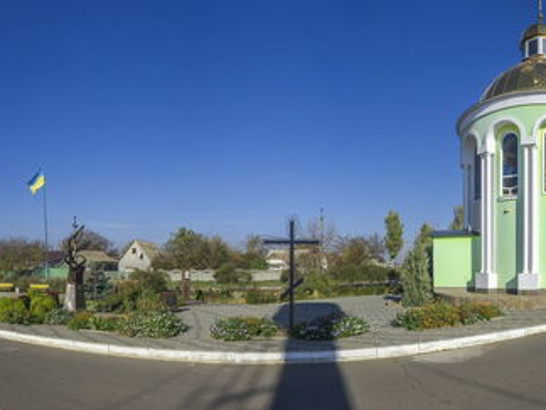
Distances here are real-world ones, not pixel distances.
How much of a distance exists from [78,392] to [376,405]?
4148mm

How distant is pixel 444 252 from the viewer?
16.8 metres

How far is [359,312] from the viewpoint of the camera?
14.2m

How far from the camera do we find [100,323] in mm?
10948

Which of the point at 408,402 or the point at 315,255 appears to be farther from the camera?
the point at 315,255

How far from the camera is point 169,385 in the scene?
6.46 m

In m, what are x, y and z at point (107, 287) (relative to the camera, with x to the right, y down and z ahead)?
(-7.19, 3.63, 19.28)

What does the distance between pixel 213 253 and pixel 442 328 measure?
130 feet

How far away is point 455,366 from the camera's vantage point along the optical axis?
7.02 m

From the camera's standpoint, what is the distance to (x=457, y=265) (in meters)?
16.6

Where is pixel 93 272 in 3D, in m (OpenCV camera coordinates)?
(-7.92, 3.03, 19.69)

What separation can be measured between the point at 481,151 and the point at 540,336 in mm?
8577

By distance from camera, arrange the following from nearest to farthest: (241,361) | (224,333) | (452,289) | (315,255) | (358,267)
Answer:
(241,361), (224,333), (452,289), (358,267), (315,255)

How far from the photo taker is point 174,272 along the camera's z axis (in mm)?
43145

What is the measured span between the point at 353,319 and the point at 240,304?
10334 mm

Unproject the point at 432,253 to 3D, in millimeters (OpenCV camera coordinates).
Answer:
(6344, 1959, 16878)

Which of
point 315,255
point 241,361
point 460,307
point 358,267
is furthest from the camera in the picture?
point 315,255

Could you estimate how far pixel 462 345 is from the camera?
8.48 metres

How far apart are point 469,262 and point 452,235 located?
47.9 inches

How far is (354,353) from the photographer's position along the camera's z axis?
25.4ft

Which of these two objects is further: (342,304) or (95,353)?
(342,304)

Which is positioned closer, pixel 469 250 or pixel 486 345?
pixel 486 345

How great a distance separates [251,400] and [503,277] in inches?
507
